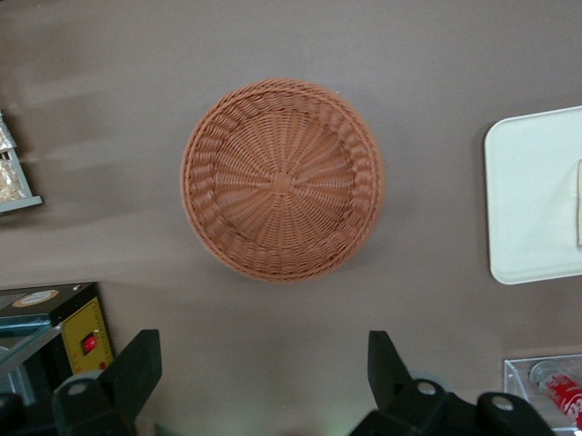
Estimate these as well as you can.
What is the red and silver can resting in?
The can is resting in a clear container.

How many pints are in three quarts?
6 pints

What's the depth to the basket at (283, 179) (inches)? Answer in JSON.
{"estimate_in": 21.7}

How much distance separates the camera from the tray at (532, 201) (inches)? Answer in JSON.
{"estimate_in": 21.7}

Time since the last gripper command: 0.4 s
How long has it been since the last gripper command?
0.4 s

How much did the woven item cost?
Can't tell from the photo.

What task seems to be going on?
Perhaps a robot handling objects on a table.

